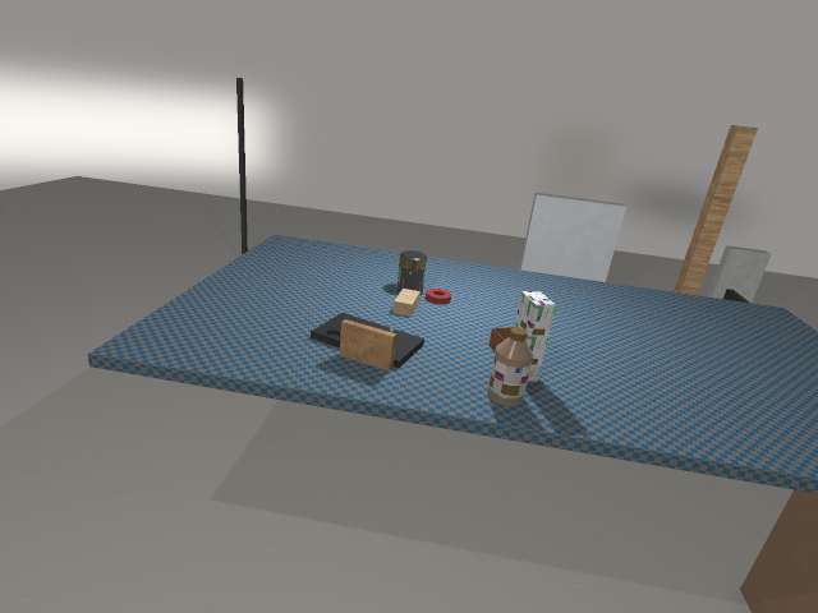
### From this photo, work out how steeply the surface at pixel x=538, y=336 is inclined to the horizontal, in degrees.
90

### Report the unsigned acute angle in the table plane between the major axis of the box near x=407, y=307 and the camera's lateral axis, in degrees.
77

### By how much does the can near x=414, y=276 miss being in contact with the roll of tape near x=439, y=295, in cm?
1.4

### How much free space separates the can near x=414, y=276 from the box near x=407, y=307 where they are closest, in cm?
3.1

